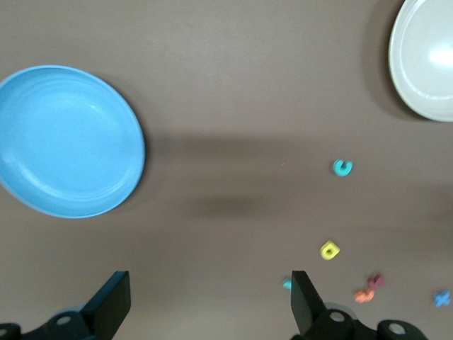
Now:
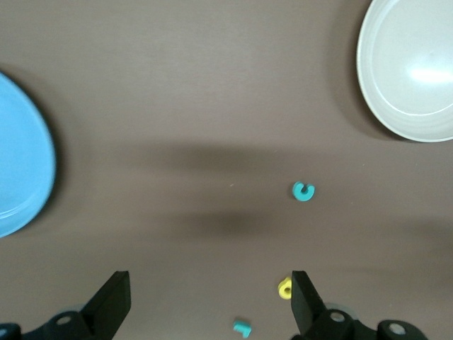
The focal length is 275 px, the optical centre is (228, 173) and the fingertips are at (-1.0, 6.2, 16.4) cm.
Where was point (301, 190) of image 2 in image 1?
[341, 166]
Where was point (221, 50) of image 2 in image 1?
[274, 52]
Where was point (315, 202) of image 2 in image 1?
[352, 176]
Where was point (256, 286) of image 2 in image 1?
[302, 249]
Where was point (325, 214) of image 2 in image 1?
[360, 186]
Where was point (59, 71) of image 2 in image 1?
[144, 77]
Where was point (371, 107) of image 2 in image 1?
[400, 93]
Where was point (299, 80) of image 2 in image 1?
[339, 74]
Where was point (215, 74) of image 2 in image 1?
[269, 72]
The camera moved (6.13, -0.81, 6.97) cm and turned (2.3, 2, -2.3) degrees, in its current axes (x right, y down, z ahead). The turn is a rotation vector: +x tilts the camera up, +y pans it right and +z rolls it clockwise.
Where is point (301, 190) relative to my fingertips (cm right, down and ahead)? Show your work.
Match in image 1: (341, 166)
Lens distortion: small
Corrected for the turn = (341, 166) rotated by (-2.3, -2, 2.3) degrees = (330, 181)
Shift in x = 330 − 301 = 29 px
Pixels from centre = 330 − 228 = 102 px
Depth = (focal length × move right − pixels from centre × move ahead) / shift = (275 × 6.13 − 102 × 6.97) / 29 = (1685.75 − 710.94) / 29 = 974.81 / 29 = 33.6 cm
Right of the camera = (x − centre x) × depth / focal length = (301 − 228) × 33.6 / 275 = 8.9 cm
Down from the camera = (y − centre y) × depth / focal length = (190 − 173) × 33.6 / 275 = 2.1 cm
From the fingertips = (right, down, depth) − fingertips = (8.9, 2.1, 33.6) − (-1.0, 6.2, 16.4) = (9.9, -4.1, 17.2) cm
Between the fingers? no
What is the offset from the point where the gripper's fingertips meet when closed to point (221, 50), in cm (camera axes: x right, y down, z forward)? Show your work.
Match in image 1: (274, 52)
Lens distortion: small
Corrected for the turn = (274, 52) rotated by (-2.3, -2, 2.3) degrees = (268, 67)
Shift in x = 268 − 221 = 47 px
Pixels from centre = 268 − 228 = 40 px
Depth = (focal length × move right − pixels from centre × move ahead) / shift = (275 × 6.13 − 40 × 6.97) / 47 = (1685.75 − 278.8) / 47 = 1406.95 / 47 = 29.9 cm
Right of the camera = (x − centre x) × depth / focal length = (221 − 228) × 29.9 / 275 = -0.8 cm
Down from the camera = (y − centre y) × depth / focal length = (50 − 173) × 29.9 / 275 = -13.4 cm
From the fingertips = (right, down, depth) − fingertips = (-0.8, -13.4, 29.9) − (-1.0, 6.2, 16.4) = (0.2, -19.6, 13.5) cm
Between the fingers? no
